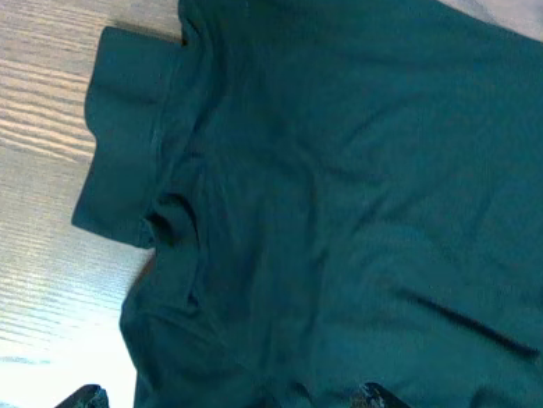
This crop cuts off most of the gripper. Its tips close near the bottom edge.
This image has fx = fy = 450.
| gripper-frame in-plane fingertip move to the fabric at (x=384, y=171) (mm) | right by 152, down by 58 |
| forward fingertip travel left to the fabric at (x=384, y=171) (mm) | 363 |
